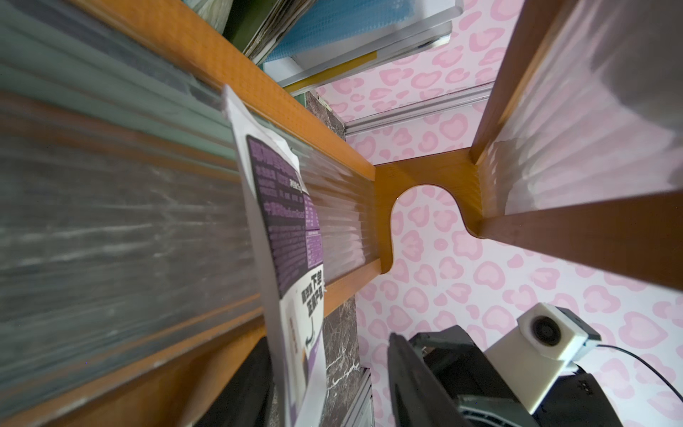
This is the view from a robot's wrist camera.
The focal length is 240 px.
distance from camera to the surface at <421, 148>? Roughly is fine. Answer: approximately 28 in
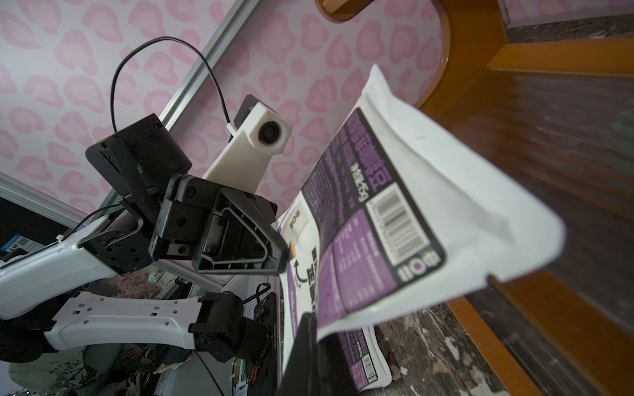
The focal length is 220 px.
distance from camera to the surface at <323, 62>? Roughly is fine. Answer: approximately 20 in
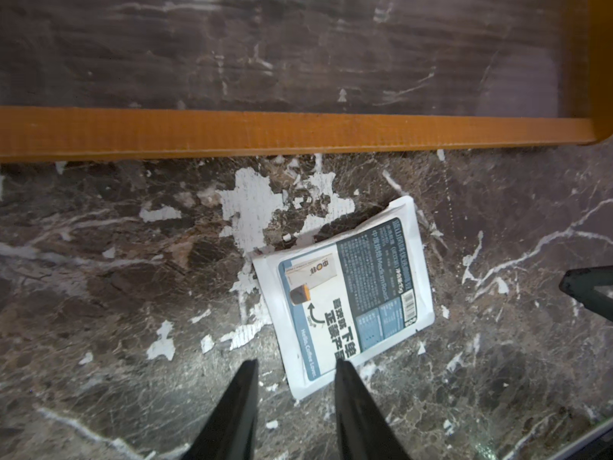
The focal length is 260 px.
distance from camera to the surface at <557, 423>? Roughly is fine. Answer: approximately 11 in
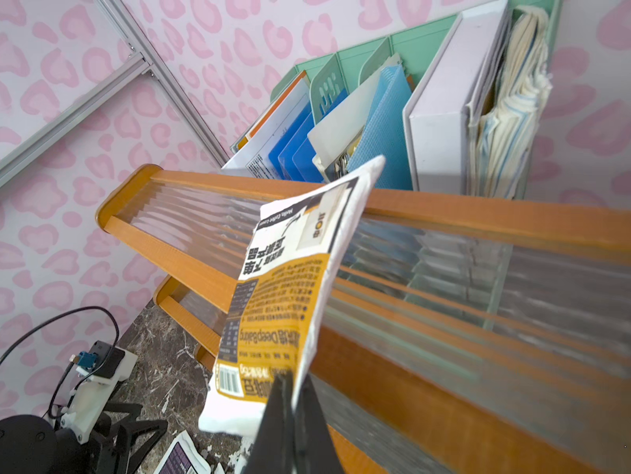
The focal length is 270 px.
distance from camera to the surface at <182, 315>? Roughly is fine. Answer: approximately 14 in
